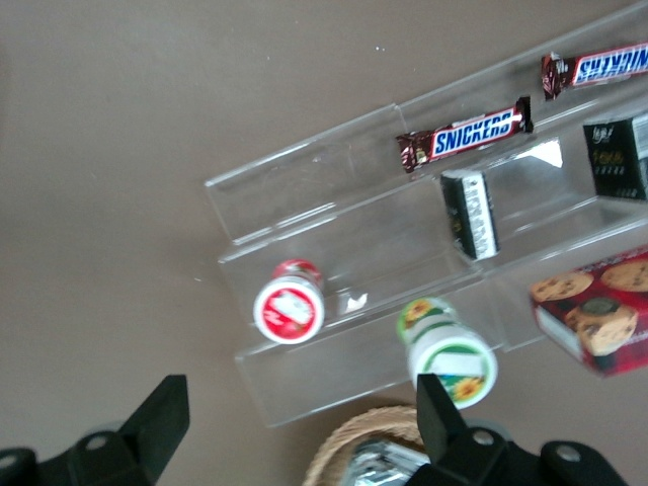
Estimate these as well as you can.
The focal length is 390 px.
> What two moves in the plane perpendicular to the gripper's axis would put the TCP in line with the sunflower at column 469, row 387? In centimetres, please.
10.5 centimetres right, 5.8 centimetres down
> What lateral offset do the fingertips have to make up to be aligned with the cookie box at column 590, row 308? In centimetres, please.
19.5 centimetres right
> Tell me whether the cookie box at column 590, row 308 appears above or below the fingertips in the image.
above
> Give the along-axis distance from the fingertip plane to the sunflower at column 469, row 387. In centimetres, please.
10.3 centimetres
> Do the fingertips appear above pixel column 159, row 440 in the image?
yes
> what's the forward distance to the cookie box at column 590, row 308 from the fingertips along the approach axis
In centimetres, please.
12.0 centimetres
